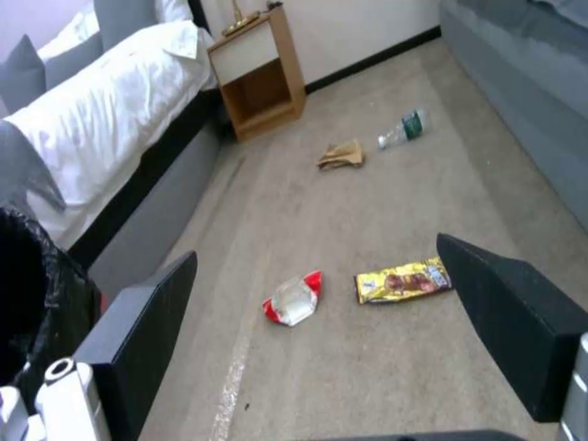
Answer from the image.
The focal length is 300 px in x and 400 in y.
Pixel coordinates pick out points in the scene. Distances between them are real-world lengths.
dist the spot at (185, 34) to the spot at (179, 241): 0.722 m.
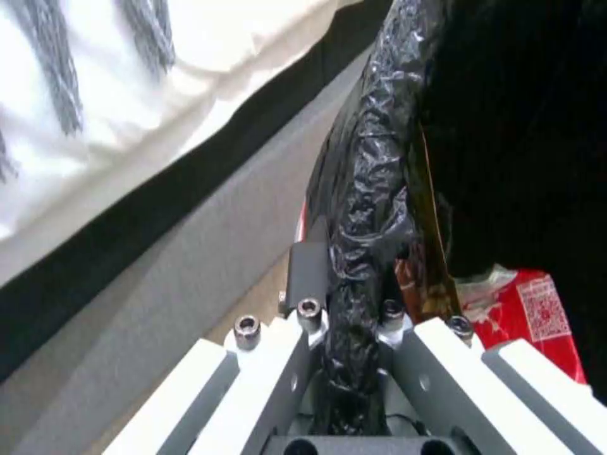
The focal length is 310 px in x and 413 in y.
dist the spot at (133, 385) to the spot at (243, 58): 0.369 m.
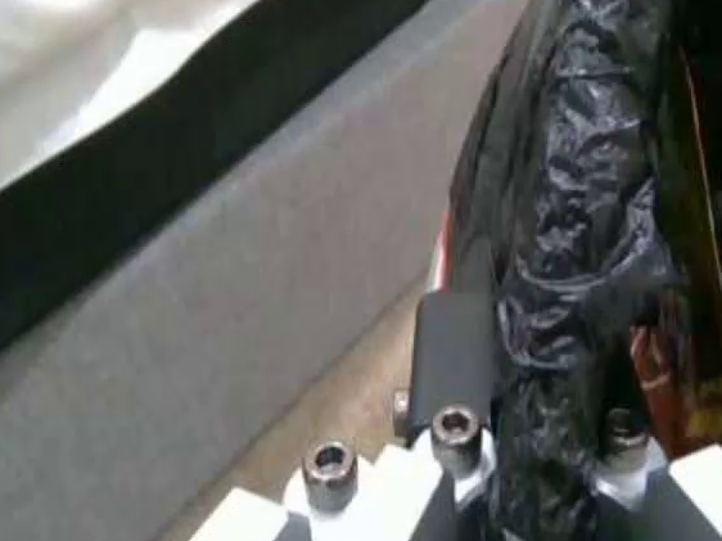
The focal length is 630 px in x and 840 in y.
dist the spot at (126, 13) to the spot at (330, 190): 0.217 m.
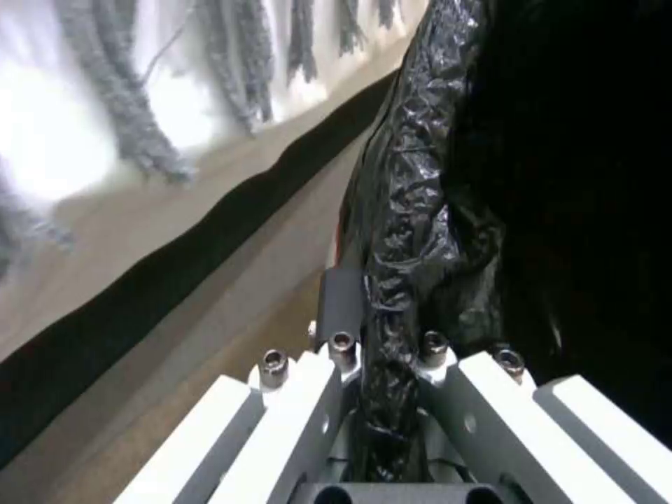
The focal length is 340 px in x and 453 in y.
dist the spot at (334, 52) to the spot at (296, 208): 0.245 m.
